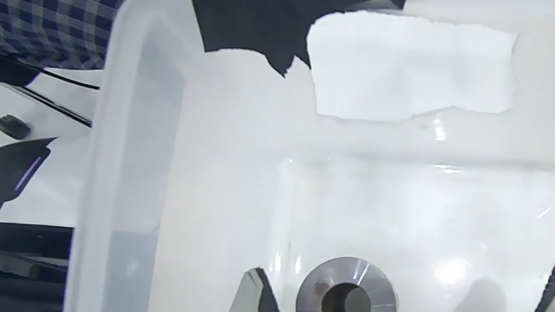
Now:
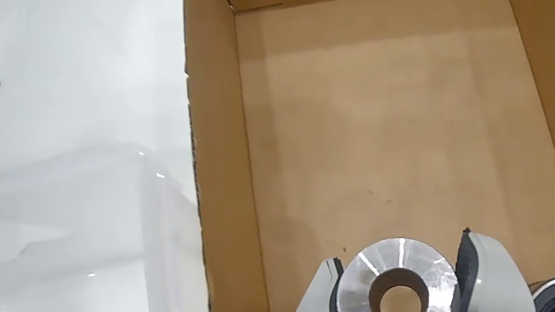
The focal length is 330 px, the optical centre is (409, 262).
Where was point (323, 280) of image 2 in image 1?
moved
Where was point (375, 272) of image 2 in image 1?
moved
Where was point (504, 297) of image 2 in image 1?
moved
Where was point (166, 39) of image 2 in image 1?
out of view
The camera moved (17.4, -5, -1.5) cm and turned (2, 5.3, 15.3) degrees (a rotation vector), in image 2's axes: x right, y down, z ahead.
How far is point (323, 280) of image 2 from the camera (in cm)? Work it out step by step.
In image 1: it moved, so can't triangulate
Depth ≈ 11.3 cm
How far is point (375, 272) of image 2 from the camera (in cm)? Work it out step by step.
In image 1: it moved, so can't triangulate
Depth ≈ 11.0 cm
